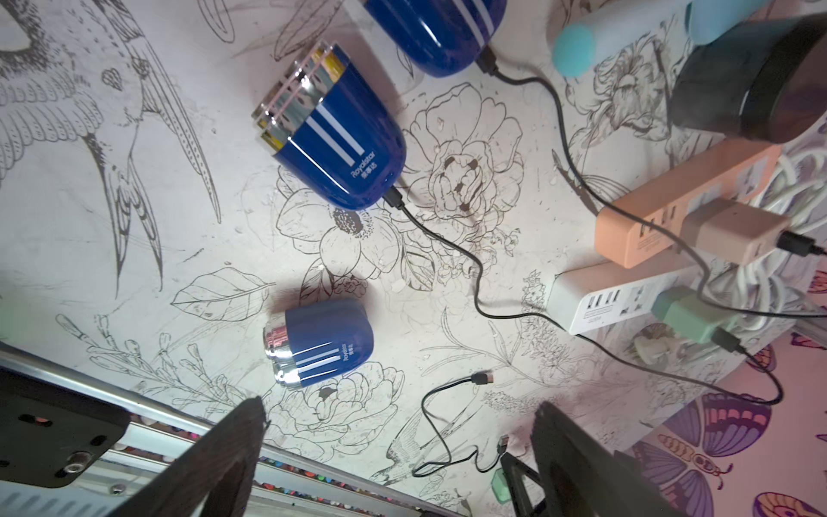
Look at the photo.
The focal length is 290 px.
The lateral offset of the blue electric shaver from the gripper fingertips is 5 centimetres left.
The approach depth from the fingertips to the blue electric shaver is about 8 centimetres.
